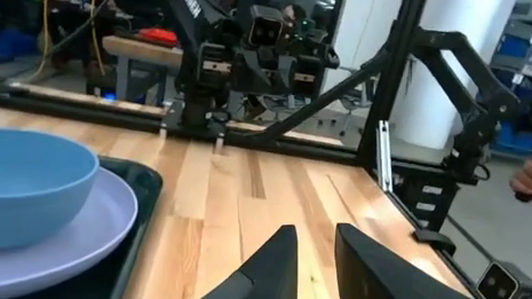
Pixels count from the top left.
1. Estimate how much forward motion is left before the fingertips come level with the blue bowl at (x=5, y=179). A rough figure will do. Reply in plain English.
Projected onto the approach axis, the distance from the fingertips to the blue bowl at (x=5, y=179) comes to 24 cm.
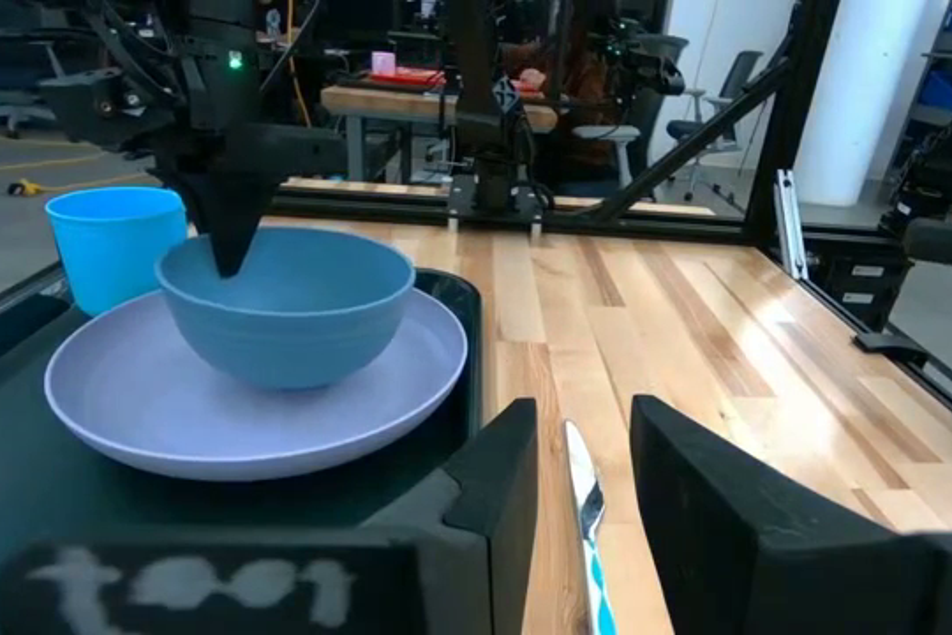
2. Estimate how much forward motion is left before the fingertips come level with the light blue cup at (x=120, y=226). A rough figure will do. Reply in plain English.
Projected onto the approach axis, the distance from the fingertips to the light blue cup at (x=120, y=226) comes to 30 cm.
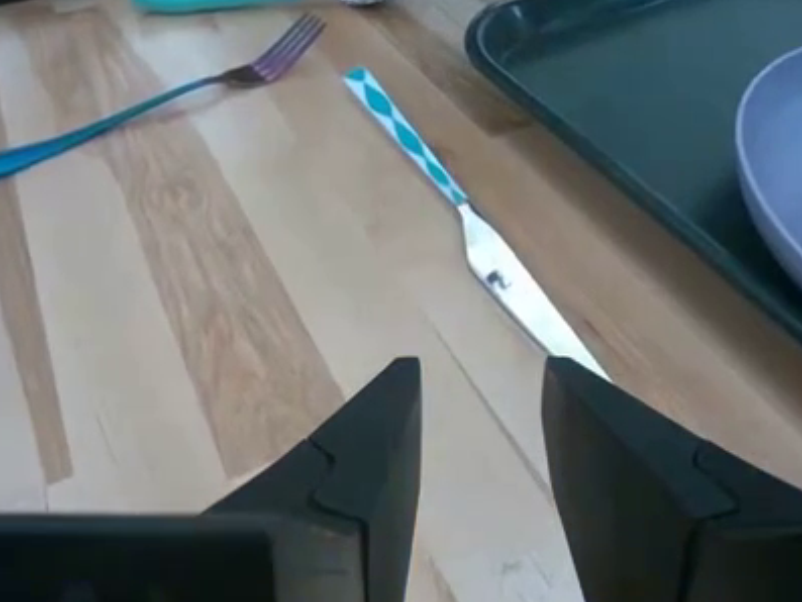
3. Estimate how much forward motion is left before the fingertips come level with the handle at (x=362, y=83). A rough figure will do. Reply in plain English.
Projected onto the approach axis, the distance from the fingertips to the handle at (x=362, y=83) comes to 27 cm.
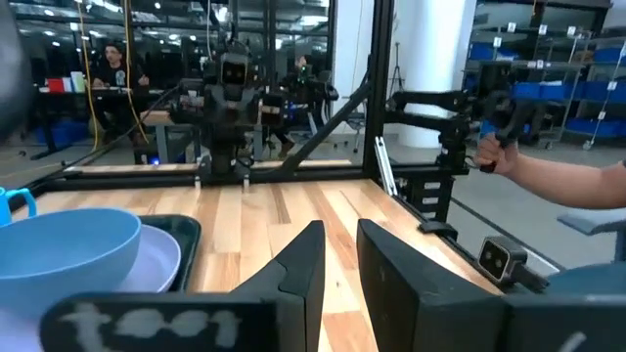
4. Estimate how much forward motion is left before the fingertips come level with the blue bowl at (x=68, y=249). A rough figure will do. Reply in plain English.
Projected onto the approach axis, the distance from the fingertips to the blue bowl at (x=68, y=249) comes to 23 cm.
